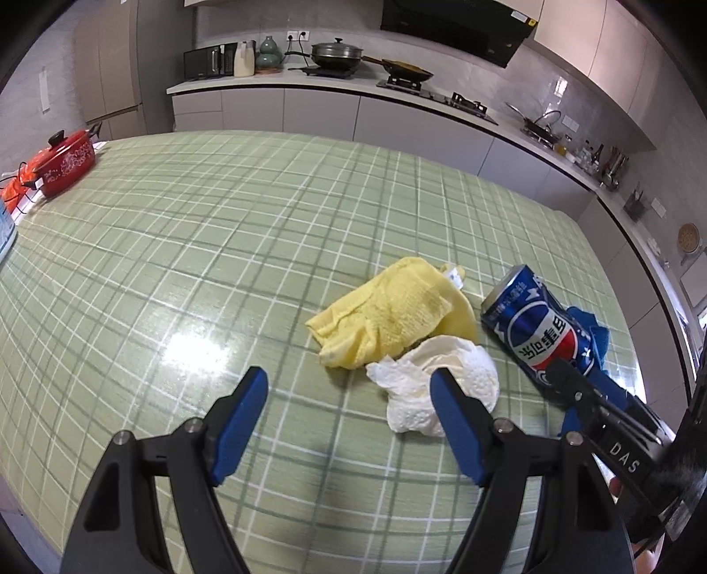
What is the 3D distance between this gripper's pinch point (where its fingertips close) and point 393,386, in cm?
3.9

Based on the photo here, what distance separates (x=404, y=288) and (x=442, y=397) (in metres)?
0.082

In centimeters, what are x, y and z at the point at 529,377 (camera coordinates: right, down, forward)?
(16.4, 6.8, 19.3)

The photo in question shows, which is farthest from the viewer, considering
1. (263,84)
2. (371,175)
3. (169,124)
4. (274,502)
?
(169,124)

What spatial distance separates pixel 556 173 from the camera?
112.7 cm

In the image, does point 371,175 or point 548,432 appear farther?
point 371,175

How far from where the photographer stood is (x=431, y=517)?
0.125 m

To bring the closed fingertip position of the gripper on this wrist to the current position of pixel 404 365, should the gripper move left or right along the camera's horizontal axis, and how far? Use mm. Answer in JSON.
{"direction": "right", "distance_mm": 37}

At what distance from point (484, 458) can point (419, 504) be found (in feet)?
0.352

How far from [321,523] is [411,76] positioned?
1.823 meters

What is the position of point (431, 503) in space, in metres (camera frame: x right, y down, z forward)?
(0.055, 0.131, 0.131)

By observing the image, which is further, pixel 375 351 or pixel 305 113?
pixel 305 113

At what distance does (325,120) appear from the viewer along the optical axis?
1260 millimetres

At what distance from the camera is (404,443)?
6.10 inches

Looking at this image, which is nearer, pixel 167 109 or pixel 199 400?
pixel 199 400

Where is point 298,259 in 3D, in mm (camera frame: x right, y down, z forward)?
(-42, -37, 233)

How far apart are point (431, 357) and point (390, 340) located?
0.028 meters

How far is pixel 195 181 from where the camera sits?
0.966 feet

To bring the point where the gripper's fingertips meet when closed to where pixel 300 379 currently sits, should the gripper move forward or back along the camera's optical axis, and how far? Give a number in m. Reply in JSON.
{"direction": "forward", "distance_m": 0.042}

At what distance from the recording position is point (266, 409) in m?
0.157

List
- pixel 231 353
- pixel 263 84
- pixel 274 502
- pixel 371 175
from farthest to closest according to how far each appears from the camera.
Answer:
pixel 263 84
pixel 371 175
pixel 231 353
pixel 274 502

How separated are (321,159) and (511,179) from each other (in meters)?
1.488

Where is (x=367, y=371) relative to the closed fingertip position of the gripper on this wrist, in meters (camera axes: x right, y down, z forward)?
(0.014, 0.008, 0.030)

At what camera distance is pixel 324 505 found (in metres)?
0.127

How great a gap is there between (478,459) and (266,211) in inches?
10.98

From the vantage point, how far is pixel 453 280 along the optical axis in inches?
6.46

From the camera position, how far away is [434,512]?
0.127m
